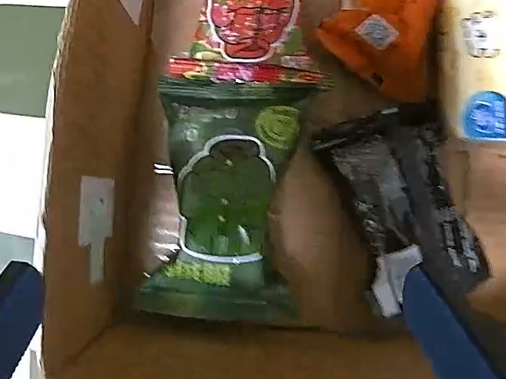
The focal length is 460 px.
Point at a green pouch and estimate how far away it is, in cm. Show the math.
Pixel: (232, 134)
Edges: (213, 319), (237, 83)
Size in the image = √((237 − 213)² + (319 − 83)²) = 237 px
Physical size ≈ 12.0 cm
Depth = focal length × physical size / size in the image = 460 × 12.0 / 237 = 23.3 cm
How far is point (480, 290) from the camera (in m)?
0.245
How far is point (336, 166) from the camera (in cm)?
24.7
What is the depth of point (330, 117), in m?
0.265
